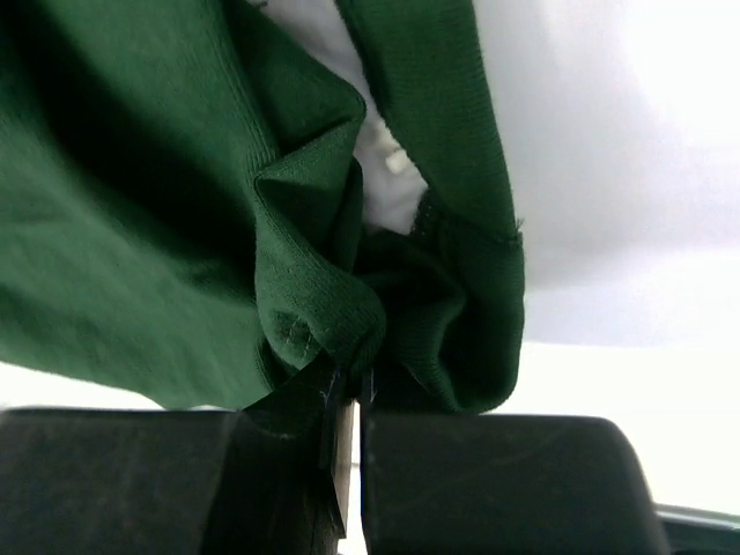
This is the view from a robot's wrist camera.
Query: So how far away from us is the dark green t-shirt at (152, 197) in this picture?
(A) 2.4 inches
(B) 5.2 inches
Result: B
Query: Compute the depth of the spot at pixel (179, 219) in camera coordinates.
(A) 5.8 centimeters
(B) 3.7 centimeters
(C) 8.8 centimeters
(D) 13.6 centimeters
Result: D
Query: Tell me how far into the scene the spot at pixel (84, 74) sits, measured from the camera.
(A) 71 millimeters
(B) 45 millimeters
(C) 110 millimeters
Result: C
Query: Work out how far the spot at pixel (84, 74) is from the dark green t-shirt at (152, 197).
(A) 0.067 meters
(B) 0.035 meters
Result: B
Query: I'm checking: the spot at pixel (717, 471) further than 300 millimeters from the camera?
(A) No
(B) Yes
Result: A
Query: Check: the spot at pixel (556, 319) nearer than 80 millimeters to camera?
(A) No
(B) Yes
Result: A
